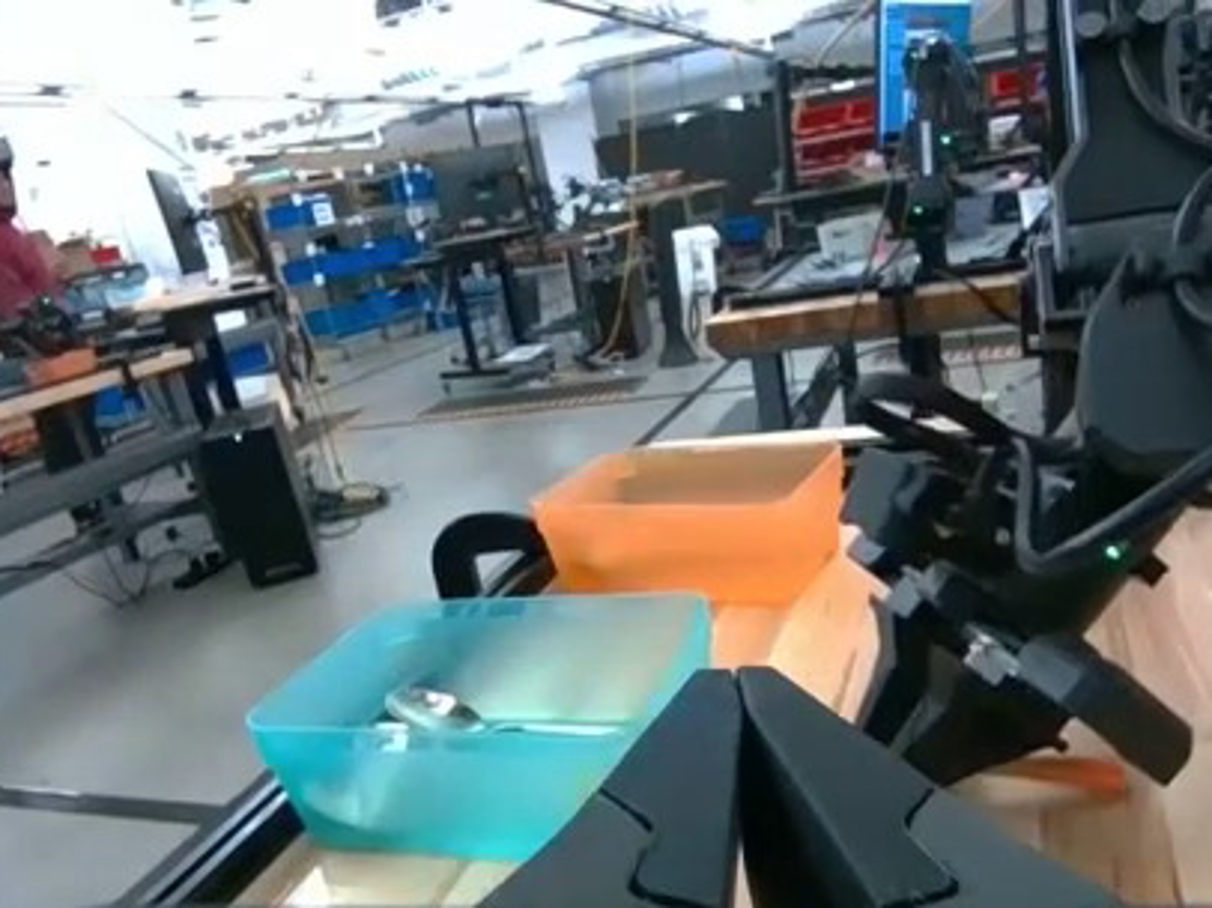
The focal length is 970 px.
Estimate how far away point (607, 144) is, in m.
5.160
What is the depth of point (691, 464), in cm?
70.8
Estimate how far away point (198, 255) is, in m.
4.744
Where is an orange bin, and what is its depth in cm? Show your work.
Pixel: (703, 521)
Opposite edges: (541, 525), (837, 525)
Apparent size = 837 - 541 = 296 px
Actual size ≈ 18.8 cm
Depth = focal length * actual size / apparent size = 970 * 18.8 / 296 = 61.6 cm
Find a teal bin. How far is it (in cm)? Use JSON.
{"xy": [550, 661], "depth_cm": 49.1}
